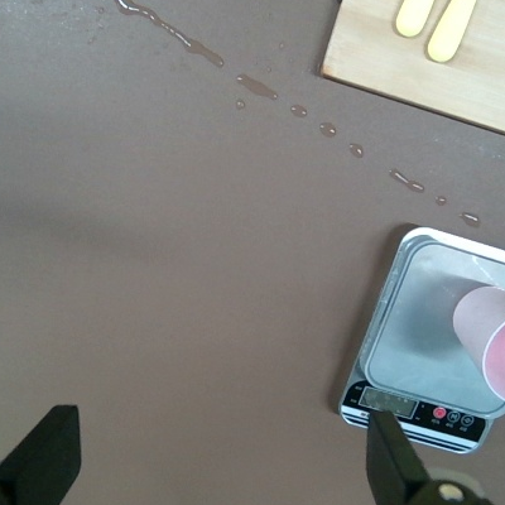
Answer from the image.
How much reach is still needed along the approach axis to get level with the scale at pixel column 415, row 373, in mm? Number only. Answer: 274
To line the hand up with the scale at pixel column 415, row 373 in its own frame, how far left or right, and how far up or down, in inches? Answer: right by 6 / down by 3
